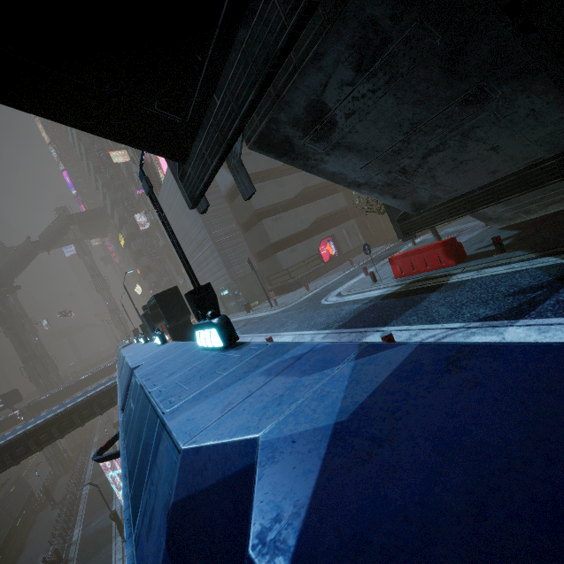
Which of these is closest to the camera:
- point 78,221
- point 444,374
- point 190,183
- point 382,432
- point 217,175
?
point 382,432

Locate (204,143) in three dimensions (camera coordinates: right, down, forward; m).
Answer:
(-1.30, -2.32, 4.75)

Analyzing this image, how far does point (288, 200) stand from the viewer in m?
26.0

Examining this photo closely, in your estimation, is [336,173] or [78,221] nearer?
[336,173]

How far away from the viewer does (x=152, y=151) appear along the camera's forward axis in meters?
5.24

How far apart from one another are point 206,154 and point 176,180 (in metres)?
1.74

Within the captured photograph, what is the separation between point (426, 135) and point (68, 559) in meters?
38.3

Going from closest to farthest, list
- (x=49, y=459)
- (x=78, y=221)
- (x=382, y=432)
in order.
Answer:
1. (x=382, y=432)
2. (x=49, y=459)
3. (x=78, y=221)

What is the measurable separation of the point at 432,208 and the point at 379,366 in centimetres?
872

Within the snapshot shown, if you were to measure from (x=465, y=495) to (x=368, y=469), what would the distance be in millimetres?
277

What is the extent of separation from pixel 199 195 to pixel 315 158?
286cm

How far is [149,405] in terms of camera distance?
9.95ft

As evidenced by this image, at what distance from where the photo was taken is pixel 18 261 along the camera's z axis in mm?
47311

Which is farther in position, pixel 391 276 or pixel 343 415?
pixel 391 276

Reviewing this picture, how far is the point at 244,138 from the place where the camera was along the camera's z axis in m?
6.36

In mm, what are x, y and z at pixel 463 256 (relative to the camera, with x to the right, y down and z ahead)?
(6162, -872, 9636)

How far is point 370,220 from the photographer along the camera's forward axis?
31041 millimetres

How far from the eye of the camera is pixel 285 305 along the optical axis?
62.0 ft

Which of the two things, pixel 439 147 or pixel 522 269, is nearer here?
pixel 439 147

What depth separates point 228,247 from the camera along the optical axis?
25.9 metres

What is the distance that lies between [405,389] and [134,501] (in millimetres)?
2719

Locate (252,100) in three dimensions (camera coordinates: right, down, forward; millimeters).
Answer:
(-361, -2235, 3484)

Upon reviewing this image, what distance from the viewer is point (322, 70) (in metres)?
4.55
